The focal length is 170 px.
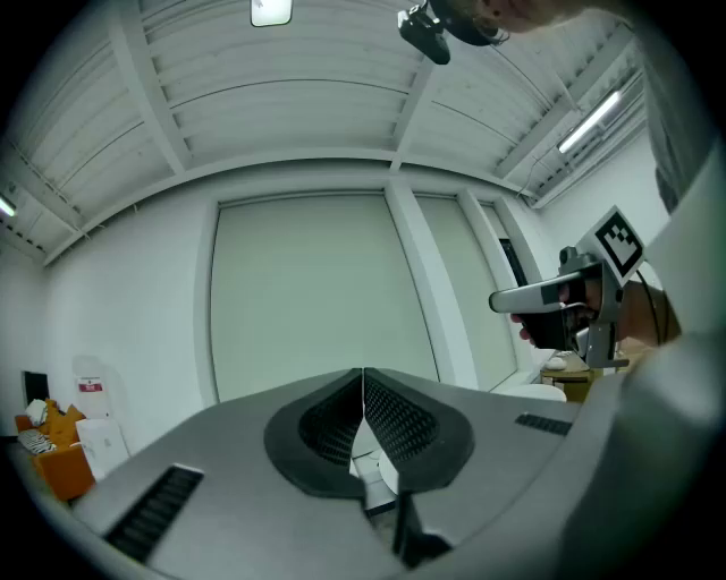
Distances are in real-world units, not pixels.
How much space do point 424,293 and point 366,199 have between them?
105.6 centimetres

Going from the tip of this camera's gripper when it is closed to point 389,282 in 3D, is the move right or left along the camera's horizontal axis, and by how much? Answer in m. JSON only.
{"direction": "right", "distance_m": 0.202}

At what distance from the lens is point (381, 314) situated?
1.247 metres

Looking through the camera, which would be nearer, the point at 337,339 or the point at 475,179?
the point at 337,339

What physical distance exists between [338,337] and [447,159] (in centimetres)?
221.0

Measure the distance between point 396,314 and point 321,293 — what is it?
576 millimetres

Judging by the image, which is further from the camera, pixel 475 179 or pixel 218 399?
pixel 475 179

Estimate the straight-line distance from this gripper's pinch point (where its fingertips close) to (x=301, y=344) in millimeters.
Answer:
1076

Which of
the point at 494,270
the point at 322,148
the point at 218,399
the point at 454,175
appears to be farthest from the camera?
the point at 454,175

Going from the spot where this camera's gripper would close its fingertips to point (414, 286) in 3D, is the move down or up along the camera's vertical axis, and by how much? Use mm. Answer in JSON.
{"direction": "up", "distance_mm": 70}

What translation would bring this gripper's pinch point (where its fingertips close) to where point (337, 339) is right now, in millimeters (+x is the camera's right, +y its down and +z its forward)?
(-181, 293, 1009)

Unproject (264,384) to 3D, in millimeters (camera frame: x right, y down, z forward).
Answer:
(-623, 615, 915)

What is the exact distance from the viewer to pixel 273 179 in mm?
1190

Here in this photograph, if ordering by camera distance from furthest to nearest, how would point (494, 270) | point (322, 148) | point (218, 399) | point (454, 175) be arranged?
point (454, 175), point (494, 270), point (322, 148), point (218, 399)

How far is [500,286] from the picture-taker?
1582 mm

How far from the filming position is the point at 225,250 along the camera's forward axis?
43.52 inches

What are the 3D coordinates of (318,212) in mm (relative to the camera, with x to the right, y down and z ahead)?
(-393, -664, 1399)

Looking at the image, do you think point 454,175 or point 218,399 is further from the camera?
point 454,175

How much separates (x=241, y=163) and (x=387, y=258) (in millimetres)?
1463

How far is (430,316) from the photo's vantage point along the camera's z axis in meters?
1.266

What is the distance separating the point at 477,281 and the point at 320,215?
164.4 centimetres

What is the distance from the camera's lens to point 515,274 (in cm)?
189.7

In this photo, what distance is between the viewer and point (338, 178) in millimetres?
1373

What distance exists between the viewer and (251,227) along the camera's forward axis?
121.3 cm

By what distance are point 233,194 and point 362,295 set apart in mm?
1417

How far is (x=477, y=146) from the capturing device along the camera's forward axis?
150.2 cm

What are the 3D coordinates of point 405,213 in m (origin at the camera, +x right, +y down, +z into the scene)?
(0.370, -0.654, 1.404)
